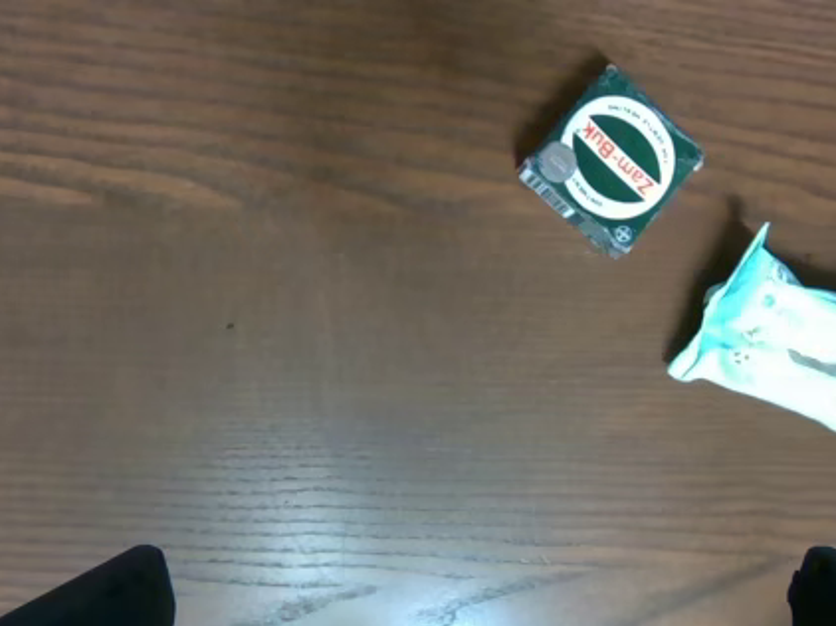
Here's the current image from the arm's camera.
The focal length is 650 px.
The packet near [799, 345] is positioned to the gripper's right.
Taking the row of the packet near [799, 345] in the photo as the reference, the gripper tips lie below it.
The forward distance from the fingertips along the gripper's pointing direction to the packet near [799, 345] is 8.2 in.
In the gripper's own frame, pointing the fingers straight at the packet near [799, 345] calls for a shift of 6.1 in to the right and 2.3 in down.
